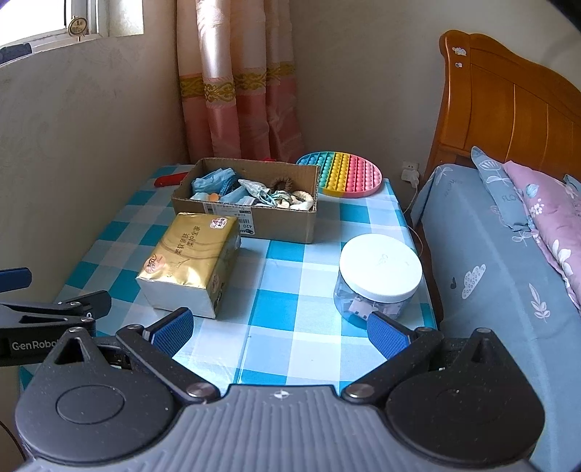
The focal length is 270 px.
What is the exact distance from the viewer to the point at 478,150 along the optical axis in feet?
2.841

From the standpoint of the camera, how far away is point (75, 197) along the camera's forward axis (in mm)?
360

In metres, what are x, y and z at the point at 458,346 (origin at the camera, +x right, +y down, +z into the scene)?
(0.062, 0.034, 0.076)

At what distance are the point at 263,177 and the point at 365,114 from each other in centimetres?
86.2

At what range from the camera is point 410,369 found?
0.064 m

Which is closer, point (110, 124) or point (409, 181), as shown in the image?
point (110, 124)

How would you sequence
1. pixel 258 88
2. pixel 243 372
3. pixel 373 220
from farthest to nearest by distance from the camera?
pixel 258 88 > pixel 373 220 > pixel 243 372

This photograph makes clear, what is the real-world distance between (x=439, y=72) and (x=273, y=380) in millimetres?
1302

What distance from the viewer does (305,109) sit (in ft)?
3.631

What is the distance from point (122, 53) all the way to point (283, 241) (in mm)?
511

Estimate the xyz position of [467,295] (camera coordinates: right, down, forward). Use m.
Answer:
(0.559, 0.140, 0.669)

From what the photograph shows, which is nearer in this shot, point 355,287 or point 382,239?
point 355,287

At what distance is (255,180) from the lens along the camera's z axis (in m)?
0.500

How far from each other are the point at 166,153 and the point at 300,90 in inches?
28.16

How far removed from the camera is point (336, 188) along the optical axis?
526 millimetres

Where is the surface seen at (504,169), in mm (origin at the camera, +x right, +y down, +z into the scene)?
(860, -310, 744)

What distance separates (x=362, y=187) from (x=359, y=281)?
1.047 ft

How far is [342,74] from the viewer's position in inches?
38.20

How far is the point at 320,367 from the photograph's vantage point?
274mm

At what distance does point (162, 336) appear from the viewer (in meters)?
0.097

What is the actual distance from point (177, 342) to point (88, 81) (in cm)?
49.1

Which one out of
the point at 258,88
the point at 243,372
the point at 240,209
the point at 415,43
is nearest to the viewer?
the point at 243,372

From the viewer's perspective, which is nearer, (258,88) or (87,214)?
(87,214)
